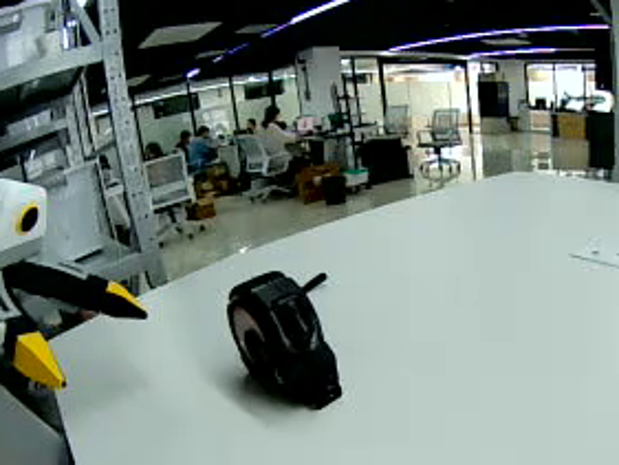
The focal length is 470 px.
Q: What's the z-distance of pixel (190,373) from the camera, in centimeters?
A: around 40.3 centimeters
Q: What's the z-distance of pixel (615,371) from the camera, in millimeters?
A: around 281 millimeters
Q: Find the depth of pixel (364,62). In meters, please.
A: around 5.930 meters
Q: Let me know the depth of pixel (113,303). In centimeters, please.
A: around 38.4 centimeters
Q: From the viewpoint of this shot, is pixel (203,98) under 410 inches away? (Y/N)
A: Y
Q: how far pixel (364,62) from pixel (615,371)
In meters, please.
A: around 6.147 meters
